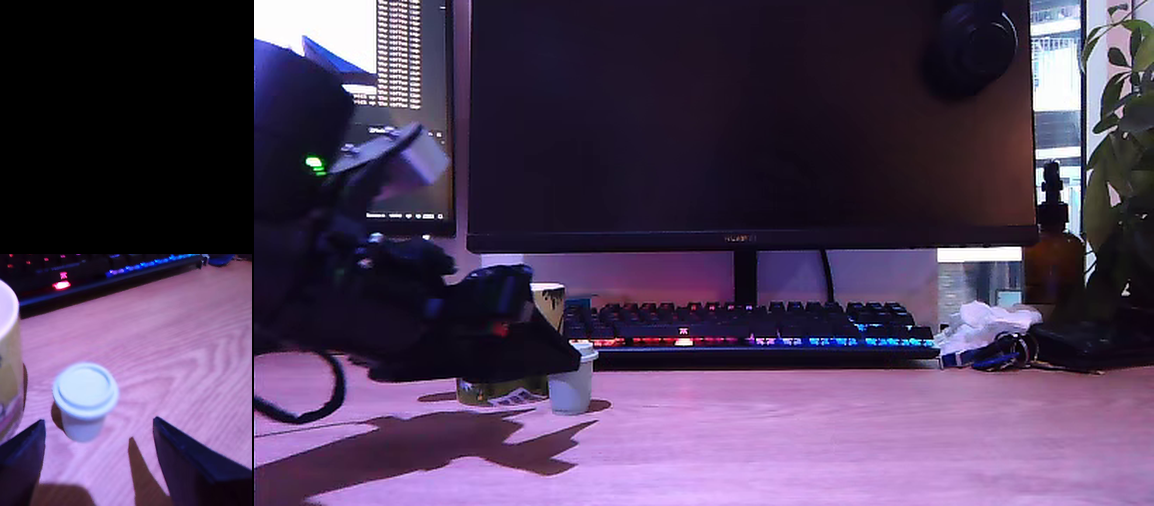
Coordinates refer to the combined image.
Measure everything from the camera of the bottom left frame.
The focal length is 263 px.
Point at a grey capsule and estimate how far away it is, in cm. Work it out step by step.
Position in the image: (85, 398)
Edges: (53, 382), (106, 415)
Size in the image = sqrt((106 - 53)^2 + (415 - 382)^2) = 62 px
True size: about 3.5 cm
Distance from the camera = focal length * true size / size in the image = 263 * 3.5 / 62 = 14.8 cm
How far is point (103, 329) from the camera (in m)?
0.254
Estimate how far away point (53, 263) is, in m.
0.261
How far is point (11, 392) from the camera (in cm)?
13.8
